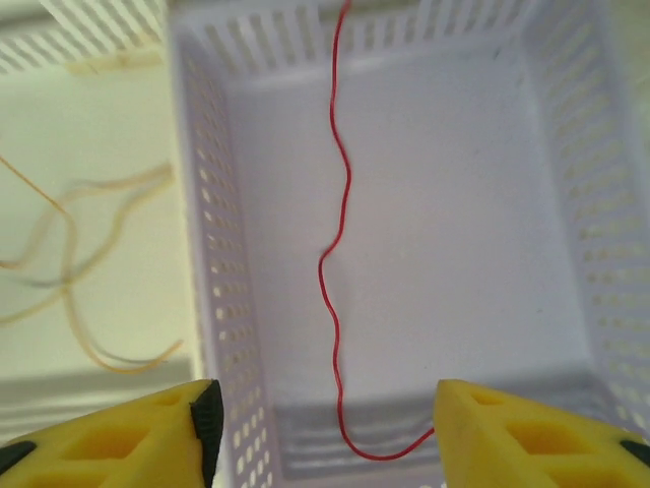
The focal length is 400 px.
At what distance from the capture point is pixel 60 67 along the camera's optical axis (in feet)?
1.080

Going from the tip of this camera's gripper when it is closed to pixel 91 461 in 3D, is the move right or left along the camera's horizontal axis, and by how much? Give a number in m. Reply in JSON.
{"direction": "left", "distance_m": 0.036}

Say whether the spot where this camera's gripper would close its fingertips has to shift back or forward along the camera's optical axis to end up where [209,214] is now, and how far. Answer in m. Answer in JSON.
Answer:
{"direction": "forward", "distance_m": 0.157}

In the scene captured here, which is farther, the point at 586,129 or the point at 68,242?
the point at 68,242

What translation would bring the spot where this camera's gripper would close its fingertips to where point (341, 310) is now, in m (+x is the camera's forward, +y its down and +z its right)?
(0.203, 0.011, 0.012)

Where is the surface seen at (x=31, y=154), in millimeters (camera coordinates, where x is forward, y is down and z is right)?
(331, -79, -246)

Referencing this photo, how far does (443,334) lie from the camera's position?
0.949 feet

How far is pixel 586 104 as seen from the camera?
244 millimetres

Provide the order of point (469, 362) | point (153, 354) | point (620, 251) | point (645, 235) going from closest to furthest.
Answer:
point (645, 235), point (620, 251), point (469, 362), point (153, 354)

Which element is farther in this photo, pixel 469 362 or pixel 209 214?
pixel 469 362

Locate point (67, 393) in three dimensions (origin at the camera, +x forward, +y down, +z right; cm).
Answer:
(31.0, 11.4, -20.2)

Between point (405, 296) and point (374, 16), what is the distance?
19.4 centimetres

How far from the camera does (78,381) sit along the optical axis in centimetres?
31.1

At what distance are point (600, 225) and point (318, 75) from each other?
224mm

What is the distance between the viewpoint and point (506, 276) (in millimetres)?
289

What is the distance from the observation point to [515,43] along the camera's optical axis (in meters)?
0.302

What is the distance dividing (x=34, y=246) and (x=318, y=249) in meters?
0.235

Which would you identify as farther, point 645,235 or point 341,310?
point 341,310

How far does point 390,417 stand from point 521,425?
9.27 inches

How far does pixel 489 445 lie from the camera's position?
0.065 meters

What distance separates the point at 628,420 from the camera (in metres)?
0.251

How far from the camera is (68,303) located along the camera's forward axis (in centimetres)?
31.7

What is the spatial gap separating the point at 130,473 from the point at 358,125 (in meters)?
0.286

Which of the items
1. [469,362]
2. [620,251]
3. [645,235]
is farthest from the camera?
[469,362]

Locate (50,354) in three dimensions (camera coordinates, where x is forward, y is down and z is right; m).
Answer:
(0.315, 0.084, -0.219)

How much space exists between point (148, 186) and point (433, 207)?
224mm

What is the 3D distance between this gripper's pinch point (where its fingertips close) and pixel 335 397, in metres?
0.211
